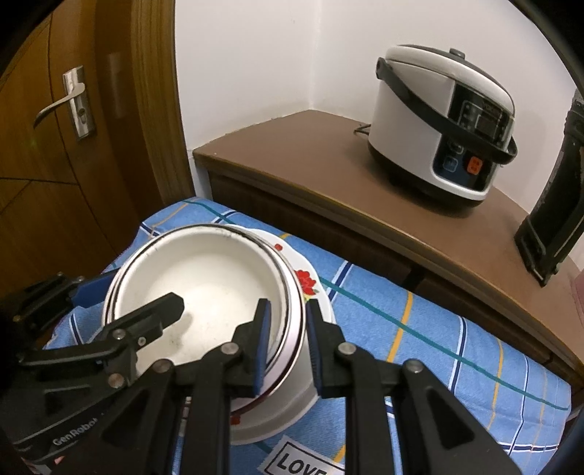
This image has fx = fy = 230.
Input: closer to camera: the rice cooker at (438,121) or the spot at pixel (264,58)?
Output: the rice cooker at (438,121)
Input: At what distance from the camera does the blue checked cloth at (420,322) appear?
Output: 18.7 centimetres
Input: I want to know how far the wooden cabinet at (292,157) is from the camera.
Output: 30.4 centimetres
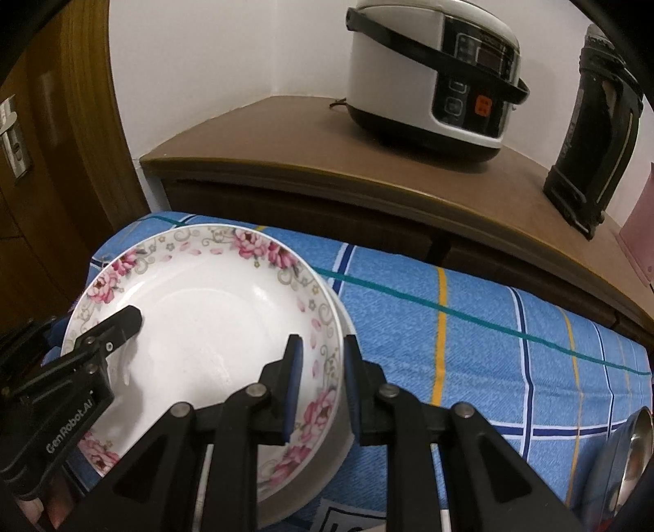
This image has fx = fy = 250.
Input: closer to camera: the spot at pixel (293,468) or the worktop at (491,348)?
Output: the spot at pixel (293,468)
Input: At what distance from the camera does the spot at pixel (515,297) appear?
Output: 17.0 centimetres
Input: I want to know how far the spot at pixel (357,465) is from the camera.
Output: 10.1 centimetres
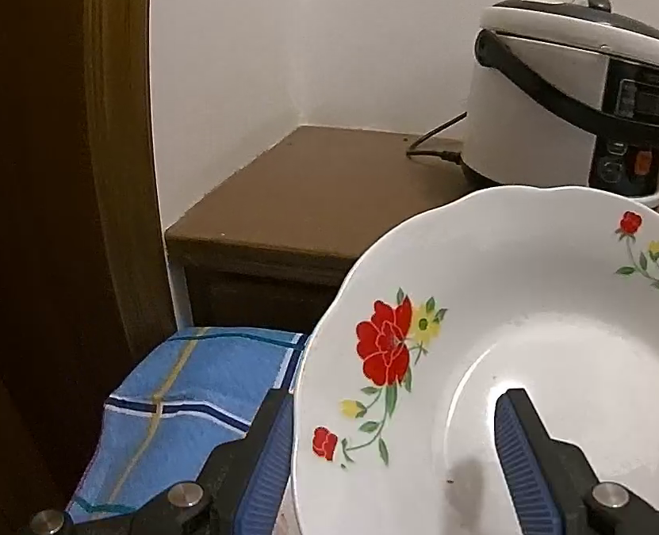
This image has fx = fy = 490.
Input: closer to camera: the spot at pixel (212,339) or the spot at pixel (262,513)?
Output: the spot at pixel (262,513)
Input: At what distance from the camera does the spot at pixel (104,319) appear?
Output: 33.0 centimetres
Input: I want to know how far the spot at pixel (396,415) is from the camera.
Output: 13.1 centimetres
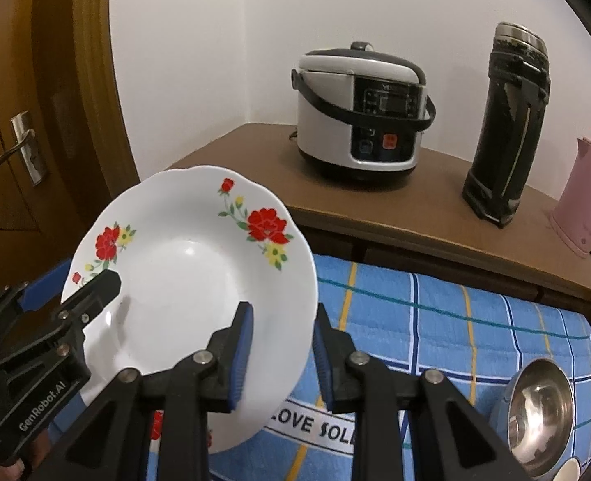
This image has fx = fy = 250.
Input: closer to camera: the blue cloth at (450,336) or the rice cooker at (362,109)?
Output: the blue cloth
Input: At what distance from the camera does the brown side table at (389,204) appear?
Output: 33.8 centimetres
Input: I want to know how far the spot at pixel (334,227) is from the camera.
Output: 32.2 centimetres
